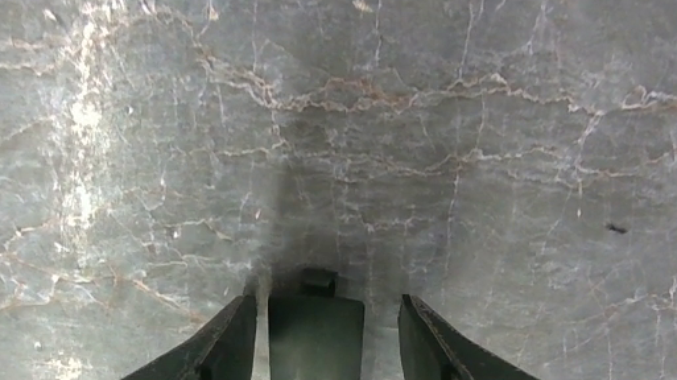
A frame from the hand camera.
(1) Left/right offset of the small dark battery cover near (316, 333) with respect to the end effector? Tell me briefly.
Solution: Estimate: 3 mm to the left.
